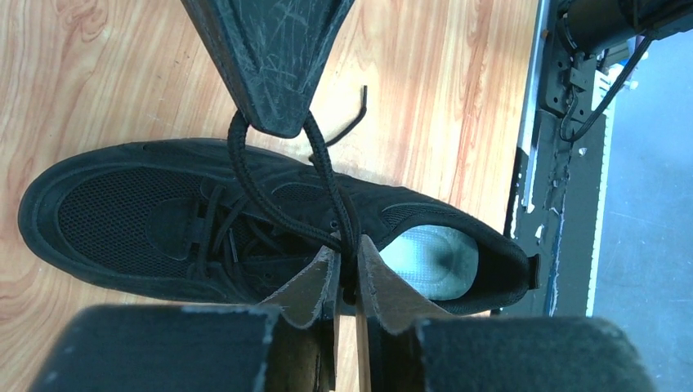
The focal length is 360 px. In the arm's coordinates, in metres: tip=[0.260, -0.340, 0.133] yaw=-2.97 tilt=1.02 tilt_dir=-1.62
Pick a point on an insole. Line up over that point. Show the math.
Insole: pixel (431, 255)
Going straight down, the gripper lands at: (295, 235)
Gap right in the picture ≈ 0.088 m
Gap up in the picture ≈ -0.013 m
Picture right, in the arm's axes = (cos(yaw), sin(yaw)) = (cos(-2.97), sin(-2.97)) = (-0.985, -0.171)
Picture up, in the arm's axes = (-sin(yaw), cos(yaw)) = (0.171, -0.985)
Move = gap right * picture right + gap up * picture up = 0.088 * (-0.985, -0.171) + (-0.013) * (0.171, -0.985) = (-0.089, -0.002) m
Target = tip + move = (0.260, -0.340) + (-0.089, -0.002) = (0.171, -0.342) m
Length of the move = sqrt((-0.089)^2 + (-0.002)^2) = 0.089 m
Already lined up (within 0.02 m)? 0.089 >= 0.02, so no
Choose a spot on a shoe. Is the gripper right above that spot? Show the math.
Shoe: pixel (140, 216)
Going straight down, the gripper lands at: (295, 235)
Gap right in the picture ≈ -0.088 m
Gap up in the picture ≈ 0.009 m
Picture right, in the arm's axes = (cos(yaw), sin(yaw)) = (cos(-2.97), sin(-2.97)) = (-0.985, -0.171)
Picture up, in the arm's axes = (-sin(yaw), cos(yaw)) = (0.171, -0.985)
Move = gap right * picture right + gap up * picture up = -0.088 * (-0.985, -0.171) + 0.009 * (0.171, -0.985) = (0.088, 0.006) m
Target = tip + move = (0.260, -0.340) + (0.088, 0.006) = (0.348, -0.334) m
Length of the move = sqrt(0.088^2 + 0.006^2) = 0.088 m
Lined up (within 0.02 m)? 0.088 >= 0.02, so no
